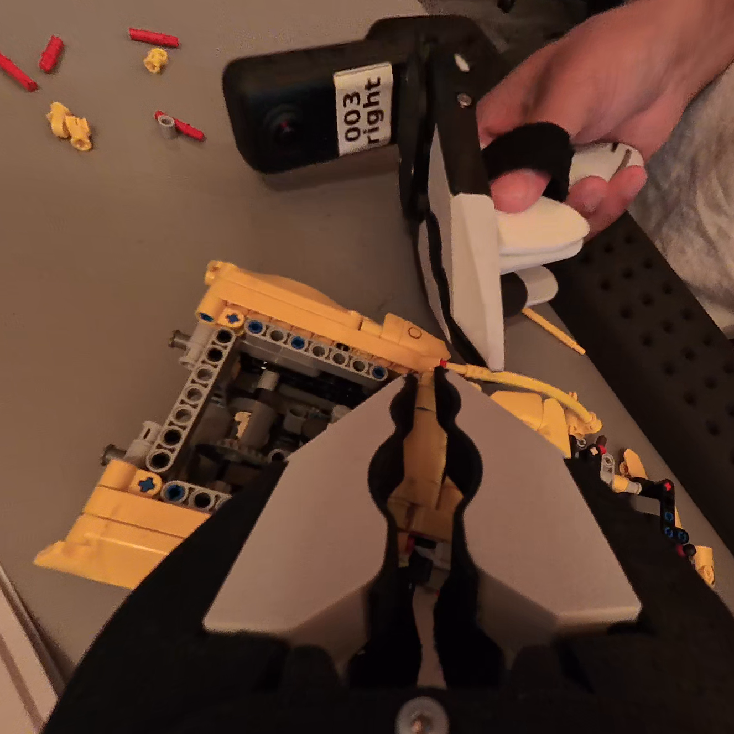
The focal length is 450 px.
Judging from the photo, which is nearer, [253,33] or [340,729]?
[340,729]

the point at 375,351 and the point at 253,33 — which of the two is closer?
the point at 375,351

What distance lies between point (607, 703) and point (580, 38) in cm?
24.6

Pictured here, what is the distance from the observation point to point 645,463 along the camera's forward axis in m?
0.23

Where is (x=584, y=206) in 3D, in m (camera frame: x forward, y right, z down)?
(0.209, 0.105, -0.075)

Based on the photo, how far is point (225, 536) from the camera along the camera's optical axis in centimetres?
7.9

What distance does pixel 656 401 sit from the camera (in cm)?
23.7

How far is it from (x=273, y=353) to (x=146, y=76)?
20.0cm

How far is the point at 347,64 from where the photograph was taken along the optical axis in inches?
8.85

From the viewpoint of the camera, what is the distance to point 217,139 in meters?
0.27

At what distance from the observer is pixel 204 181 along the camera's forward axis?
25.8cm

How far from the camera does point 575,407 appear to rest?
0.16 metres

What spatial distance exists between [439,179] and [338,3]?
26.0 centimetres

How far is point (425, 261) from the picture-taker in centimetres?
22.2

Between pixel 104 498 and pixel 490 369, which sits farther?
pixel 490 369

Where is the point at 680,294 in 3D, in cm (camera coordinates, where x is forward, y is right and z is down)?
(27.6, 21.1, -4.7)

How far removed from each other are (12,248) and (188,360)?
10.8 centimetres
